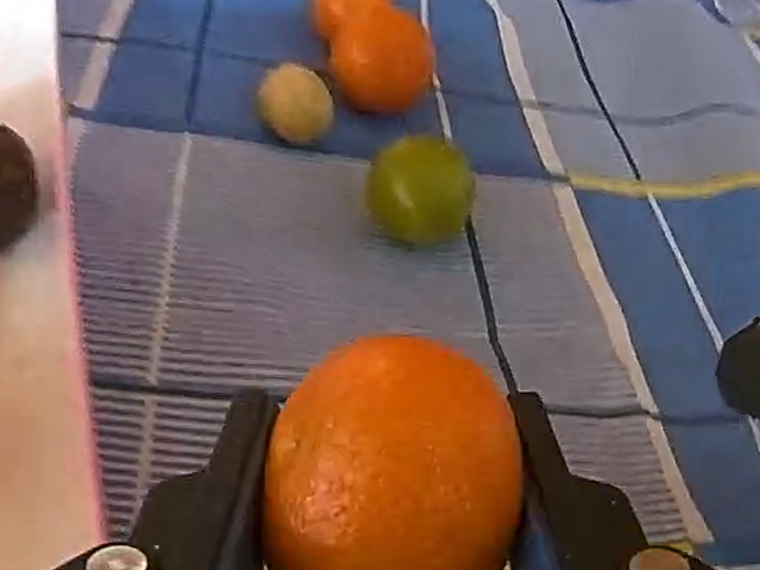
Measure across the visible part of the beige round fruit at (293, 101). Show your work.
Real size ≈ 2.9 cm
Opposite edges: (266, 74), (326, 134)
Apparent size = sqrt((326 - 266)^2 + (134 - 74)^2) = 85 px
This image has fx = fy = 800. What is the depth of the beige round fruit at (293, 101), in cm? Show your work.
Distance = focal length * real size / apparent size = 800 * 2.9 / 85 = 27.3 cm
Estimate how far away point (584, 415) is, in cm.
20.8
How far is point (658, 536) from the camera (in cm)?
18.1
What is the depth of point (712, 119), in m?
0.350
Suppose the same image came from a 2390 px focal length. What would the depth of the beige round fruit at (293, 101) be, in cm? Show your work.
Distance = focal length * real size / apparent size = 2390 * 2.9 / 85 = 81.5 cm
